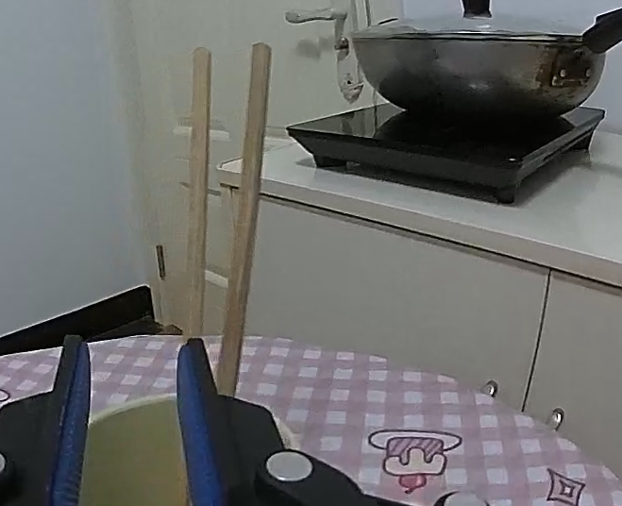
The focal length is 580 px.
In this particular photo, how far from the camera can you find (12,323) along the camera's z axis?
61.06 inches

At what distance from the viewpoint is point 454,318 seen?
1.628 ft

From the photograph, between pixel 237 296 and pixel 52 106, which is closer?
pixel 237 296

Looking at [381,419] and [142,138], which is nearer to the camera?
[381,419]

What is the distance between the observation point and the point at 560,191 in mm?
535

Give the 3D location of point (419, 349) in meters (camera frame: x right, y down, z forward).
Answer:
(0.103, 0.088, 0.532)

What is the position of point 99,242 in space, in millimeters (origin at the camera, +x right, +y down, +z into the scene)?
(-637, -30, 1689)

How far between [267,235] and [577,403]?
366 millimetres

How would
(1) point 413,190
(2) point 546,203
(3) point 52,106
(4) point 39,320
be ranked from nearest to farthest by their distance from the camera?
(2) point 546,203, (1) point 413,190, (3) point 52,106, (4) point 39,320

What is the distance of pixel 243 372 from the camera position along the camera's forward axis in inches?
15.54

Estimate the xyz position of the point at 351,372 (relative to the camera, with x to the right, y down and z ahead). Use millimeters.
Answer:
(30, 80, 394)

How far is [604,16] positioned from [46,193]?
147.9 centimetres

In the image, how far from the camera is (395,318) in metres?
0.542

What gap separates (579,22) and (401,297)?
54.3cm

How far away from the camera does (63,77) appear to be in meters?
1.466

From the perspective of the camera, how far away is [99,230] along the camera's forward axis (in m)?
1.677

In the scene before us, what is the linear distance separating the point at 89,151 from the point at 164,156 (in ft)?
0.751

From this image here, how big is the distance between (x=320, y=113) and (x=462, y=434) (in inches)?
36.28

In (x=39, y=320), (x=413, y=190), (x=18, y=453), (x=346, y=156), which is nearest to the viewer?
(x=18, y=453)

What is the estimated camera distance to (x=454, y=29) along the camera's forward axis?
1.764ft

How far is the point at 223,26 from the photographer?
1.264 meters

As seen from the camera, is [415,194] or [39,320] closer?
[415,194]

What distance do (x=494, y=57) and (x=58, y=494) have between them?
0.548 metres
